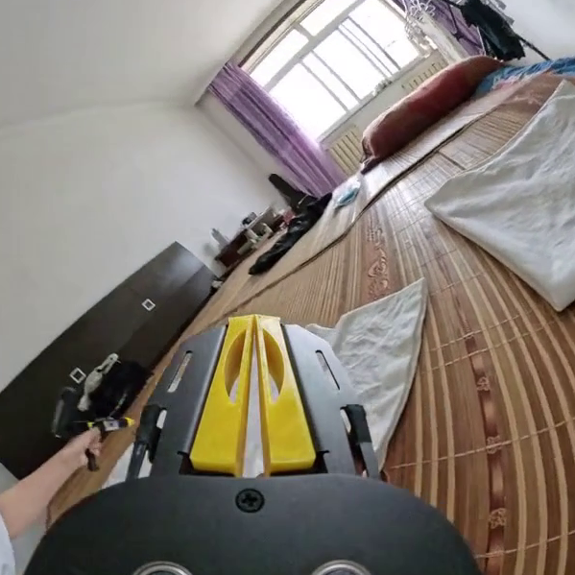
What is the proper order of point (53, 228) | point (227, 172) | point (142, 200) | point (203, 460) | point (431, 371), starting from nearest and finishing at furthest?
point (203, 460), point (431, 371), point (53, 228), point (142, 200), point (227, 172)

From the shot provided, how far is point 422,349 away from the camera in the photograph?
0.284m

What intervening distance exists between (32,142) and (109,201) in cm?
102.4

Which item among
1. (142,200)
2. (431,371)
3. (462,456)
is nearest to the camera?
(462,456)

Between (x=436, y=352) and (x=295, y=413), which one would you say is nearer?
(x=295, y=413)

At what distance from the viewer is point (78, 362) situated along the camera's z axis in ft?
4.380

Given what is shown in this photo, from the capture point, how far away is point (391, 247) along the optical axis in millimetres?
521

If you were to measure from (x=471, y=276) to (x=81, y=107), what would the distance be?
343.1cm

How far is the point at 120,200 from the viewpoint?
208.2 cm

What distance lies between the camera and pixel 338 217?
107.0 cm

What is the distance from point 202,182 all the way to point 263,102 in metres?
1.595

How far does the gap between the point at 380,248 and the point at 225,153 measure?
143.27 inches

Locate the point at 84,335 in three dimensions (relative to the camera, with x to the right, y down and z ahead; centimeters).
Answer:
(-133.1, 32.4, 145.6)

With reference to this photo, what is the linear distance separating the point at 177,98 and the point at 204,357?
14.270 feet

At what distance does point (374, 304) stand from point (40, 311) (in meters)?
1.972

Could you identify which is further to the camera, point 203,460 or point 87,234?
point 87,234

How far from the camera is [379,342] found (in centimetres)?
35.1

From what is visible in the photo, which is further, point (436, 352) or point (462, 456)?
point (436, 352)

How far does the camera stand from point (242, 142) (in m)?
3.747

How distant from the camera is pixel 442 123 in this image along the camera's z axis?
33.25 inches

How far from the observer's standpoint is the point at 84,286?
1.611 meters

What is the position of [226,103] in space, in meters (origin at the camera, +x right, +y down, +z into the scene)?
(-0.844, -2.738, 3.405)

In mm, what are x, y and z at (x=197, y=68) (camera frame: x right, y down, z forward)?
(-1126, -2954, 2800)
